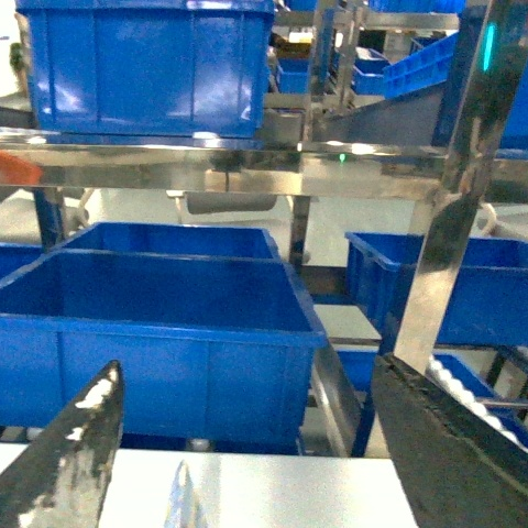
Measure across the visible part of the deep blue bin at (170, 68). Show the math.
Physical size ~ 31.3 cm
Opposite edges: (33, 68), (266, 68)
Size in pixels = 266 - 33 = 233 px
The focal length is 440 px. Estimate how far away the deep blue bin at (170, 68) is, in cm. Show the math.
Depth = focal length * physical size / size in pixels = 440 * 31.3 / 233 = 59.1 cm
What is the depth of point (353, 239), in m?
1.05
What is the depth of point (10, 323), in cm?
52.8
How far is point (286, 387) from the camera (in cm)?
54.9
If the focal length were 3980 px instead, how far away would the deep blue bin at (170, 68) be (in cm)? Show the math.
Depth = focal length * physical size / size in pixels = 3980 * 31.3 / 233 = 534.7 cm
